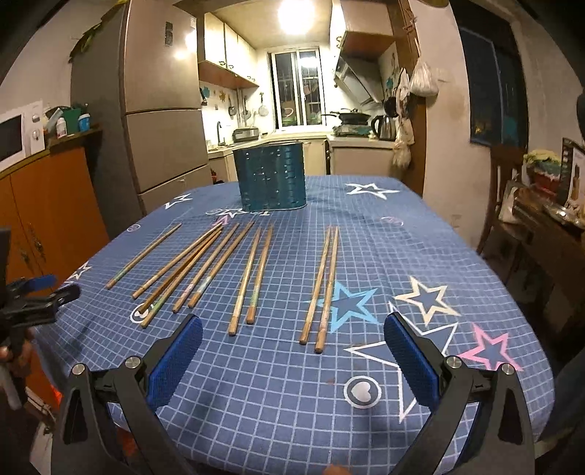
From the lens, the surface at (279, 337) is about 19.3cm away.
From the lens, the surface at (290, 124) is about 315.3cm away.
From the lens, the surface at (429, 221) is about 37.6cm away.
